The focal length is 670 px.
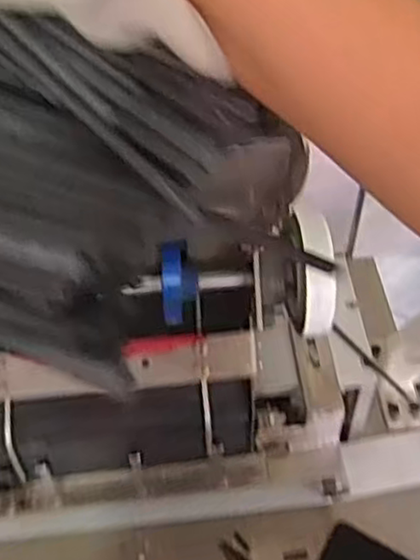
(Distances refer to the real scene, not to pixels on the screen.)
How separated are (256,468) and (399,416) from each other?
216 millimetres

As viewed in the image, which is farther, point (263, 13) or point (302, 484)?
point (302, 484)

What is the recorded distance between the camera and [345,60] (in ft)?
0.601

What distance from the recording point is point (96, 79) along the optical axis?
205 mm

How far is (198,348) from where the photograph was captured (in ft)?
2.101

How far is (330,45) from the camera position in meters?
0.182

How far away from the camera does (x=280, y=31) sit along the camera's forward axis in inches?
7.26

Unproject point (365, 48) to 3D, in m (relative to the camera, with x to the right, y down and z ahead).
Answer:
(0.044, -0.066, 0.179)

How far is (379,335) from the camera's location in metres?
0.871

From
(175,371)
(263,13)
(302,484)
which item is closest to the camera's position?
(263,13)

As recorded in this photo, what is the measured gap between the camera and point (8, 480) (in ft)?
2.317

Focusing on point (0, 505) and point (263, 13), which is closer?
point (263, 13)

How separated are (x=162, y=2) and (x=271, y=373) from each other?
0.584 meters

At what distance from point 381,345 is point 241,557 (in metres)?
0.300

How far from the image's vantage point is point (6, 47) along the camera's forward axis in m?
0.195

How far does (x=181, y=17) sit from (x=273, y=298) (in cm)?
44.1

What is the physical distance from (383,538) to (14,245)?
26.51 inches

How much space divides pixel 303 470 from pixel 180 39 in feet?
2.053

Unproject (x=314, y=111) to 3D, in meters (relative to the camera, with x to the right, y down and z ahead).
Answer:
(0.033, -0.053, 0.201)

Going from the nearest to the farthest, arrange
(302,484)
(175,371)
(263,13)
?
(263,13), (175,371), (302,484)

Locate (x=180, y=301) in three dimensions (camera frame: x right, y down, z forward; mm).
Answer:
(-25, 17, 628)

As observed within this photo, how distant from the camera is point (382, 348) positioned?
840mm

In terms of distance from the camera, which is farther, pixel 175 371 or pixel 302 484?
pixel 302 484
